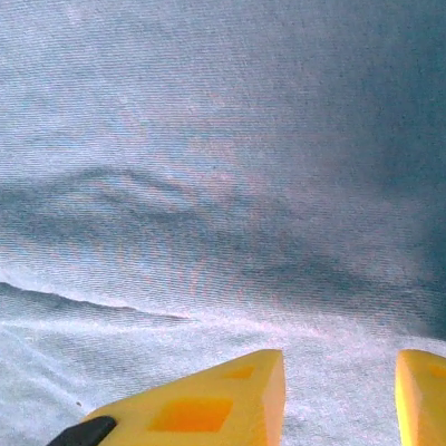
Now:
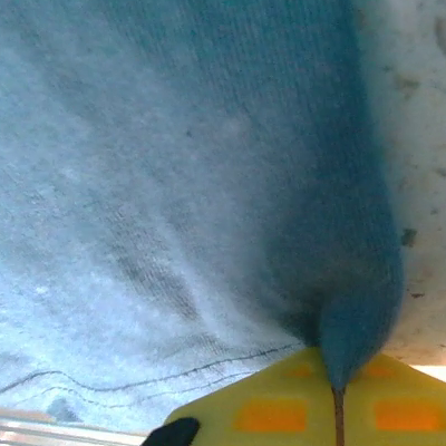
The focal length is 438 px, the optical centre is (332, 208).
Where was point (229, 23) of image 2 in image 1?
out of view
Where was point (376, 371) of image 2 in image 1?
on the gripper
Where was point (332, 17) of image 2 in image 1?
out of view
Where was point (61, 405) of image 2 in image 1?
out of view
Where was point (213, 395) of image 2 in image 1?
on the gripper
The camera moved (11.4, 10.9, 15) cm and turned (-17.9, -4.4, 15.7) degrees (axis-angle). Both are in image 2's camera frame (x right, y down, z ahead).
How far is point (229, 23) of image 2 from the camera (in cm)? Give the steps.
In image 1: out of view, so can't triangulate
Estimated depth ≈ 4.7 cm
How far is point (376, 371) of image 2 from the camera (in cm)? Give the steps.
In image 1: it moves with the camera, so can't triangulate
Estimated depth ≈ 7.8 cm
